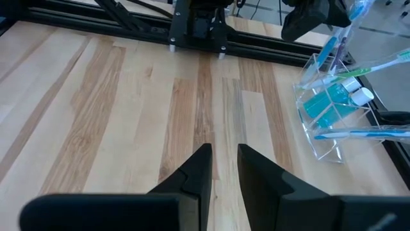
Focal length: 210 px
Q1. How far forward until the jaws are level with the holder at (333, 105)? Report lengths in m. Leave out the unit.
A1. 0.223

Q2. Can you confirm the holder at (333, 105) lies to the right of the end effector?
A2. Yes

